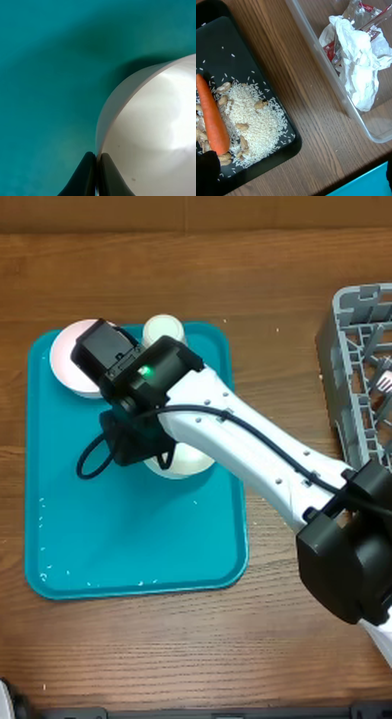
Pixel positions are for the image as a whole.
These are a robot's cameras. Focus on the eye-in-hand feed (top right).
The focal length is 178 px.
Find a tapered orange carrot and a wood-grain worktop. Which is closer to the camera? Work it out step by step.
Tapered orange carrot: at (211, 122), depth ≈ 28.0 cm
Wood-grain worktop: at (309, 98), depth ≈ 31.5 cm
Depths: 28.0 < 31.5
Closer to the camera: tapered orange carrot
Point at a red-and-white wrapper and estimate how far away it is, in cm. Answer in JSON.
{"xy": [368, 13], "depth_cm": 29.2}
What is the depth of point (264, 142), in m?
0.31
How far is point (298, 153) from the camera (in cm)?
32.1
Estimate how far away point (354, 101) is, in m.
0.29
